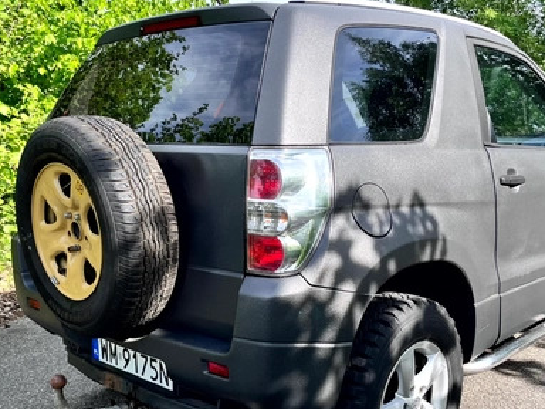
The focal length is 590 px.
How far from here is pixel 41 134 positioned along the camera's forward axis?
2.29 m

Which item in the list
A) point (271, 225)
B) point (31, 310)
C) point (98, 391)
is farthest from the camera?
point (98, 391)

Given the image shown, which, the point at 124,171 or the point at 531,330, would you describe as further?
the point at 531,330

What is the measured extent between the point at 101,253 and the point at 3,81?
4.26 meters

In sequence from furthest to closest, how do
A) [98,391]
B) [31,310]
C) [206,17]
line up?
[98,391] > [31,310] > [206,17]

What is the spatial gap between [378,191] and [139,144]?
2.91 ft

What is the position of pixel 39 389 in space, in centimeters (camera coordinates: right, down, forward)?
(-136, 109, 353)

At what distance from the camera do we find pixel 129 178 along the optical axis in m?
2.06

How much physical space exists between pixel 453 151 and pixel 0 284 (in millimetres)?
4585

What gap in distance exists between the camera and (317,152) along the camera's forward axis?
203 centimetres

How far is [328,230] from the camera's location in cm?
200

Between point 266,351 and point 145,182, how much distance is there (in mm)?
712

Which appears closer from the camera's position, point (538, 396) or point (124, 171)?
point (124, 171)

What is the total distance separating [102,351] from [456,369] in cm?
149

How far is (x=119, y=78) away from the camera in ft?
8.93

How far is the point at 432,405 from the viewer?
2411 millimetres

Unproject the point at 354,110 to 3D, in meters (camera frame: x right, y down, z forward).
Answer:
(0.31, -0.36, 2.24)

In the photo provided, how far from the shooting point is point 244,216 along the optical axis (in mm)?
2027

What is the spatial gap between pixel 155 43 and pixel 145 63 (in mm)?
95

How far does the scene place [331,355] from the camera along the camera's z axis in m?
2.01

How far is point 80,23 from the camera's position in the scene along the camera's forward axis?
5782 millimetres

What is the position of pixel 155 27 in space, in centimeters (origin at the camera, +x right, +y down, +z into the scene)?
(-50, -76, 262)

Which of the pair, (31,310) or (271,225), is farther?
(31,310)
